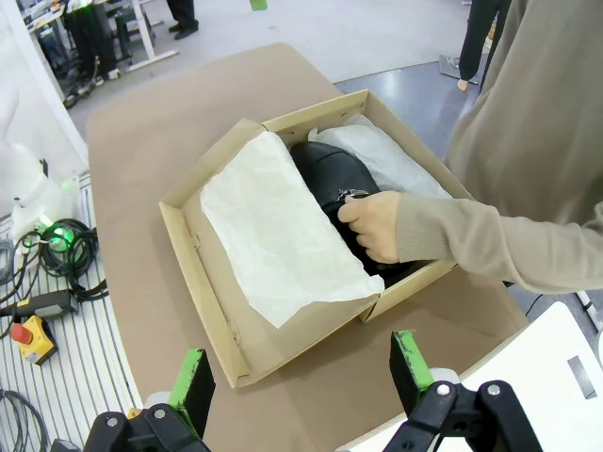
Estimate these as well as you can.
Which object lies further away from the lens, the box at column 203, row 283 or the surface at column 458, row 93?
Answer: The surface at column 458, row 93 is deeper.
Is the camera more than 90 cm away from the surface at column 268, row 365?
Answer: Nope.
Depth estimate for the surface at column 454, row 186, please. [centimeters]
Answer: I'd say 48.2 cm.
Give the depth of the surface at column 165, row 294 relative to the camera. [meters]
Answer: Roughly 0.506 m from the viewpoint.
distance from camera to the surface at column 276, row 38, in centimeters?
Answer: Close to 265.3 cm.
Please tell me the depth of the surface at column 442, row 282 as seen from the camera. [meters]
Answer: Approximately 0.509 m.
